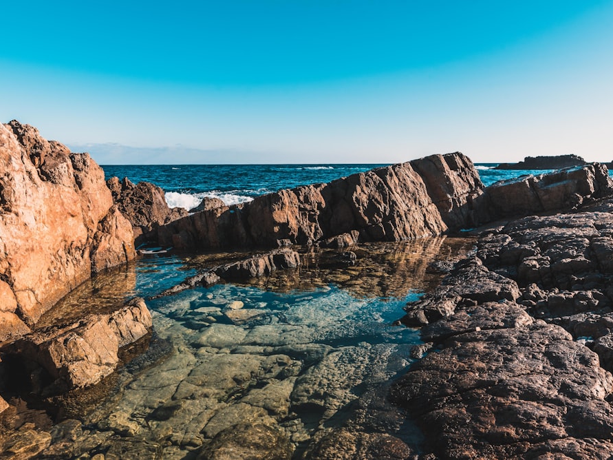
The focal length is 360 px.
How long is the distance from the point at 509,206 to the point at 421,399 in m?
19.2

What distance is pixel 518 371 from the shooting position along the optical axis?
5.58m

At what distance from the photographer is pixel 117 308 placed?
9830 mm

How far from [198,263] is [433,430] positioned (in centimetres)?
1195

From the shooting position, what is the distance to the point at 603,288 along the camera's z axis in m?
8.17

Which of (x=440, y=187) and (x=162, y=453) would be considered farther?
(x=440, y=187)

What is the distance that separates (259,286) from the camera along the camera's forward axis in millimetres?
12088

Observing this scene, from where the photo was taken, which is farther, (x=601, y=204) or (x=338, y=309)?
(x=601, y=204)

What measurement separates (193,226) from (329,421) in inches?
564

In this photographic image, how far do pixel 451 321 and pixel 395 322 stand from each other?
1.26 metres

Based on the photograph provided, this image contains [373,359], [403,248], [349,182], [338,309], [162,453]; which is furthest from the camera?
[349,182]

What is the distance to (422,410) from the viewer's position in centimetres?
528

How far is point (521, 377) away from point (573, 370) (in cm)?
79

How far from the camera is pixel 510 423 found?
458 cm

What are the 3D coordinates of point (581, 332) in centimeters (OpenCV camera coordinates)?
(505, 189, 653)

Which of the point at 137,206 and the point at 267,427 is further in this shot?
the point at 137,206

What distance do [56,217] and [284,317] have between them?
25.4 ft

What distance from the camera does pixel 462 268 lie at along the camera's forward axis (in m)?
12.1

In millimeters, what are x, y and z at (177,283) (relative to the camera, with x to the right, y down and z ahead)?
(-4390, 1814, 12260)

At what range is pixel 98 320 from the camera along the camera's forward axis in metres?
7.52

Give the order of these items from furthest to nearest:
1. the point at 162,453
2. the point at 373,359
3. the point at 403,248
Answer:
the point at 403,248 → the point at 373,359 → the point at 162,453

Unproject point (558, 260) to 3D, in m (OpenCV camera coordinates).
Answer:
(7.04, 0.86, 9.94)

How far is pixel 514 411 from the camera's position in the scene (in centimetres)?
473
